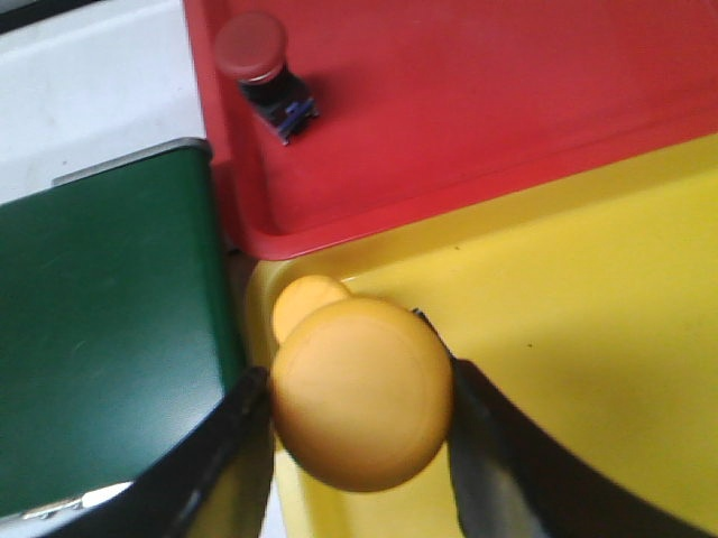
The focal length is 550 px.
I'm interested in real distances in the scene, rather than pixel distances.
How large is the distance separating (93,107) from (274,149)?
5.39 inches

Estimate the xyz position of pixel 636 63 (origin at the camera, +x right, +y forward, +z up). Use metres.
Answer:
(0.165, 0.328, 0.113)

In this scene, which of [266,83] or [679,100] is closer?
[266,83]

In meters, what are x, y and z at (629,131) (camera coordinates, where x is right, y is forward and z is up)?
(0.156, 0.317, 0.071)

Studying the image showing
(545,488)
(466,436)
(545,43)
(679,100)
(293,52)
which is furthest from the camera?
(293,52)

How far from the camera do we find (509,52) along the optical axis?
343mm

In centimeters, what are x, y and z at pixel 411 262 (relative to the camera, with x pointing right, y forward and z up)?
(3.2, 31.7, -0.4)

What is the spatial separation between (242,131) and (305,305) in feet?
0.483

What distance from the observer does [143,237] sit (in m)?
0.274

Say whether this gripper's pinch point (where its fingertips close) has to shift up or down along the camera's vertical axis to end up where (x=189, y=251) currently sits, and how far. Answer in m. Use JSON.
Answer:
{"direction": "up", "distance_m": 0.034}

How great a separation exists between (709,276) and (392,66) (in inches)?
8.58

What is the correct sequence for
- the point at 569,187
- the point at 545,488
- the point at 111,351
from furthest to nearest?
1. the point at 569,187
2. the point at 111,351
3. the point at 545,488

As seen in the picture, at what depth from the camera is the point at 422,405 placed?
106 mm

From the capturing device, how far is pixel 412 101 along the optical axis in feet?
1.130

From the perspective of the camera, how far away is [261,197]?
1.090 ft

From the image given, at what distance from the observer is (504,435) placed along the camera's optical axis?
8.4cm

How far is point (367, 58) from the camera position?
35.8 cm

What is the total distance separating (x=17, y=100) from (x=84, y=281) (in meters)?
0.202

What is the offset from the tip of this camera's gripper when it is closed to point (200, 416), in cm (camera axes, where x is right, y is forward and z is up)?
(-7.2, 13.1, -4.0)

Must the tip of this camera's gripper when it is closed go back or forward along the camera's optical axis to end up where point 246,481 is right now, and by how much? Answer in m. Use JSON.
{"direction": "back", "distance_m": 0.028}

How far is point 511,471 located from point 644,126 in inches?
11.75

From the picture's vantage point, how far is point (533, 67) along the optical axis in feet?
1.107

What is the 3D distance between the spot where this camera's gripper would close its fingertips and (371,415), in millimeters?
10

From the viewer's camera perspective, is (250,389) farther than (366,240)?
No

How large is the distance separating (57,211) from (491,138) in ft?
0.792

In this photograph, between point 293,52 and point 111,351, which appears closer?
point 111,351

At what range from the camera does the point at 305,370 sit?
0.361 ft
